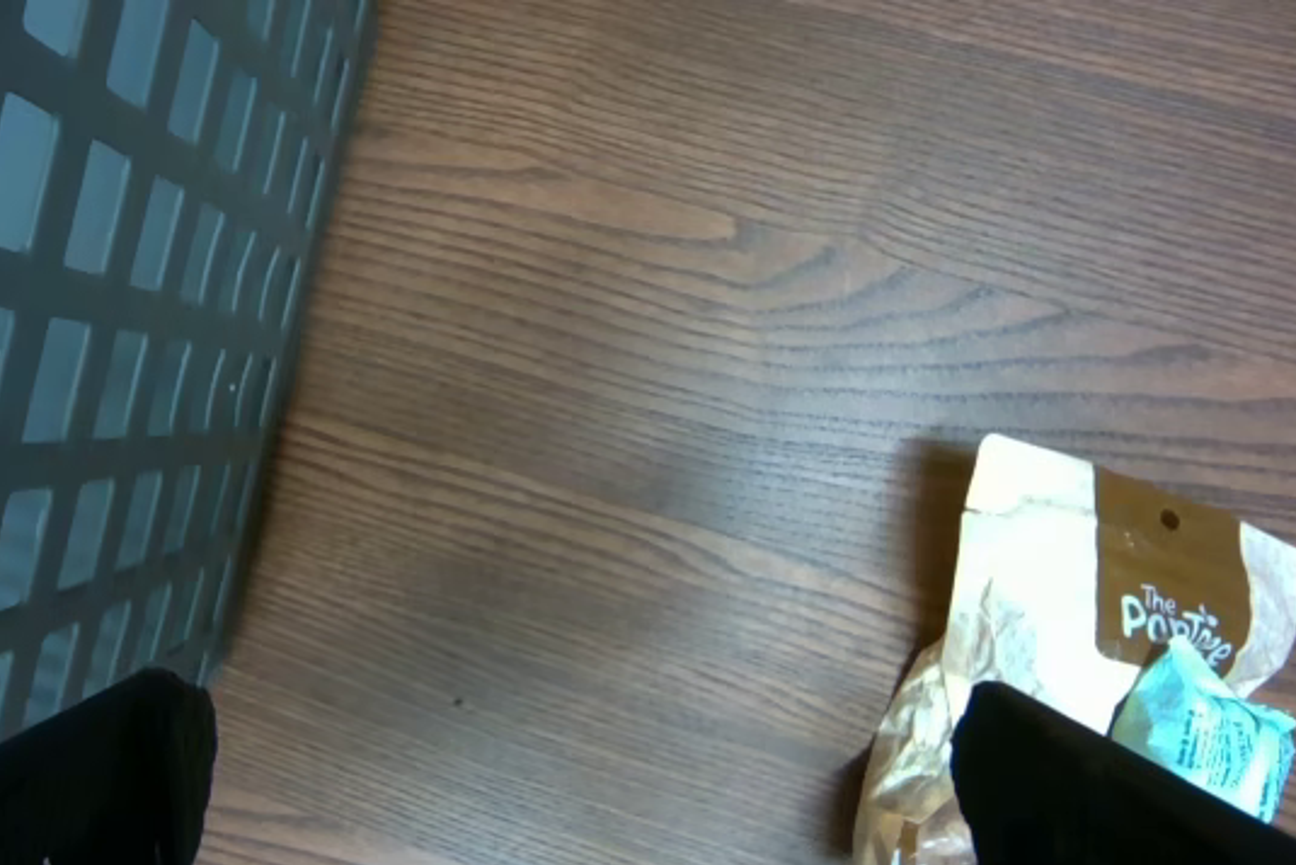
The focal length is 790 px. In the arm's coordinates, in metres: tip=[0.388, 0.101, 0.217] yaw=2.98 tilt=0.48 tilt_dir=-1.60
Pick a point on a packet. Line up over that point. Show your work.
Packet: at (1214, 737)
Going straight down, the gripper lands at: (609, 532)
Offset right in the image ≈ 0.185 m
Offset up in the image ≈ -0.053 m
Image right, in the arm's axes = (cos(yaw), sin(yaw)) = (cos(2.98), sin(2.98)) = (-0.987, 0.161)
Image up, in the arm's axes = (-sin(yaw), cos(yaw)) = (-0.161, -0.987)
Move = offset right * image right + offset up * image up = 0.185 * (-0.987, 0.161) + (-0.053) * (-0.161, -0.987) = (-0.174, 0.082) m
Goal = tip + move = (0.388, 0.101) + (-0.174, 0.082) = (0.214, 0.183) m
Distance to move = sqrt((-0.174)^2 + 0.082^2) = 0.192 m
Already lined up (within 0.02 m)? 0.192 >= 0.02, so no
